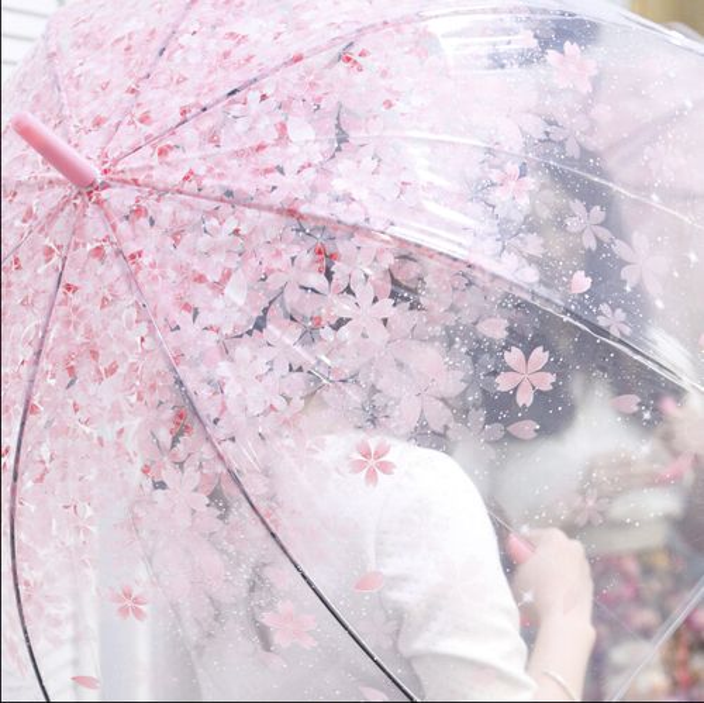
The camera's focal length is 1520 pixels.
In camera coordinates, the pink umbrella tip cap seen at [55, 150] has a depth of 1.023 m.
To grasp the pink umbrella tip cap seen at [55, 150], the gripper must open about 0.018 m.
